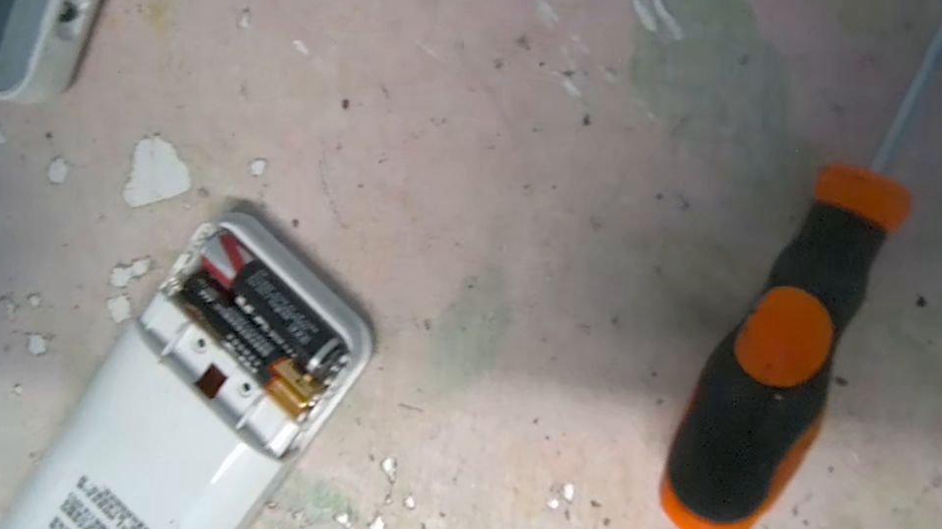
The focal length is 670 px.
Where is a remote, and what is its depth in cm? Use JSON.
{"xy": [153, 484], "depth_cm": 17.2}
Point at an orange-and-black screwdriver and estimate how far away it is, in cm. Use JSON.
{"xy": [778, 361], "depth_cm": 13.3}
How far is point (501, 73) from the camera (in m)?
0.163
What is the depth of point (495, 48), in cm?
16.3
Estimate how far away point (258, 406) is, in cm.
16.9
